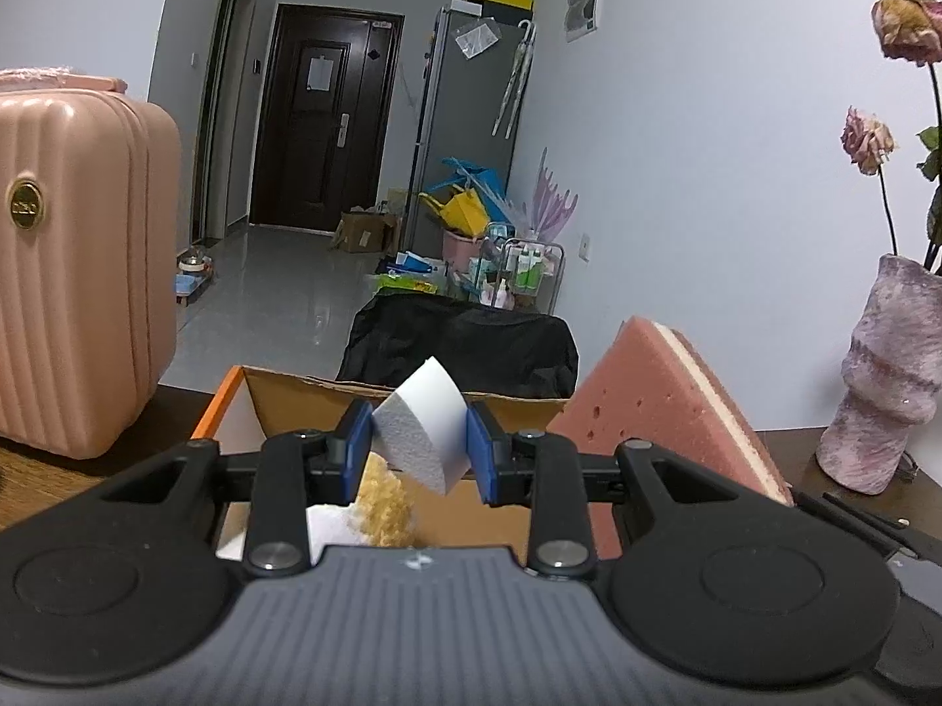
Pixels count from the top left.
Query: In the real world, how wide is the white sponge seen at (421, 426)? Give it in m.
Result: 0.032
